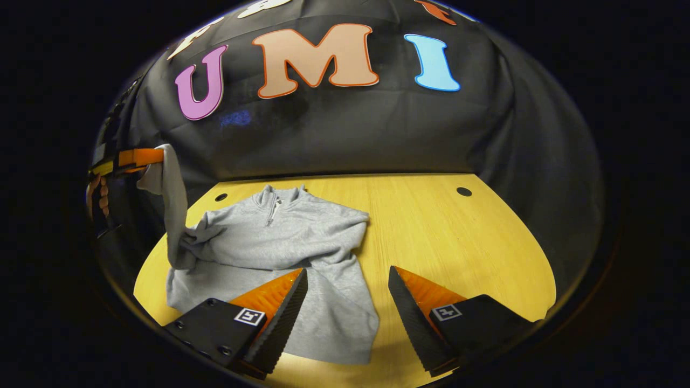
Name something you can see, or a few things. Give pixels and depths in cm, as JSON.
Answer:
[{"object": "grey quarter-zip sweatshirt", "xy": [280, 253], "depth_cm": 26.9}]

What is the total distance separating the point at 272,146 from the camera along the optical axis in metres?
0.552

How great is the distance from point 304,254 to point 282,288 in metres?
0.168

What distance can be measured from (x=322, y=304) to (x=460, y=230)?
13.56 inches

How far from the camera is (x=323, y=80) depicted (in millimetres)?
405

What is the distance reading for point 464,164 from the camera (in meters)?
0.560

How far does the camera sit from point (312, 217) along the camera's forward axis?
40.9cm

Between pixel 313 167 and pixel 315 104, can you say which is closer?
pixel 315 104

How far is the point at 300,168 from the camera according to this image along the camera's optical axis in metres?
0.613

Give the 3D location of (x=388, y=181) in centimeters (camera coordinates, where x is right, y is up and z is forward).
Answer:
(14.5, 6.5, 57.1)

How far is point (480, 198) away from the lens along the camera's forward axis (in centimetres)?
43.5

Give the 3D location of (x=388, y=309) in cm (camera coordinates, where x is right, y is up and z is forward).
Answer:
(6.5, -19.5, 21.1)

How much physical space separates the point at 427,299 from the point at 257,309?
0.103 m

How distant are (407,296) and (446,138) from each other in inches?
23.66

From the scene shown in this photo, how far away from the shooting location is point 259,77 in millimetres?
366

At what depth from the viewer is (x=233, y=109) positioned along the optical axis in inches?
17.15

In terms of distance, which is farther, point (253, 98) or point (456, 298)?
point (253, 98)

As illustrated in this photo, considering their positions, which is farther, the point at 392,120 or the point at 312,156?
the point at 312,156
